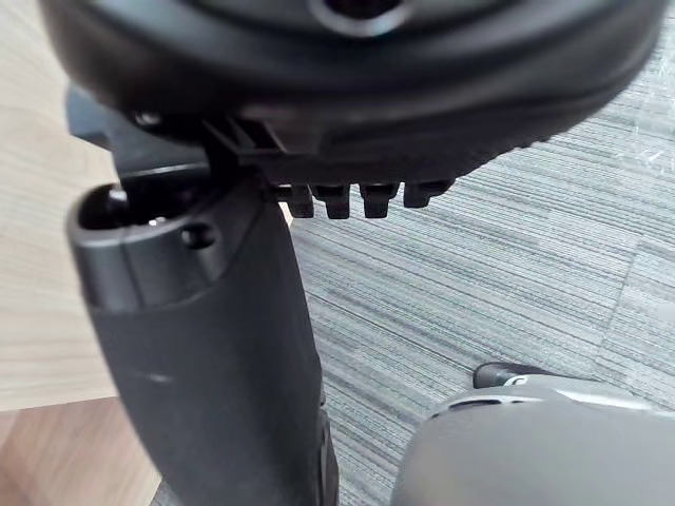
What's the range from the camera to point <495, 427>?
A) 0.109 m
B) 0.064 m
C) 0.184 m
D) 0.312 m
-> C
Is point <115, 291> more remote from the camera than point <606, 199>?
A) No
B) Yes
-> A
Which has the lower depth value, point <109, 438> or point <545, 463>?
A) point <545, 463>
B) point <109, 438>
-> A
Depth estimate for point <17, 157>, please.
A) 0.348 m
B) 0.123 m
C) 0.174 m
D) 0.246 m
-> D
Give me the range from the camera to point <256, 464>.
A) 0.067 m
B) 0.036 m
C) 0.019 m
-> A
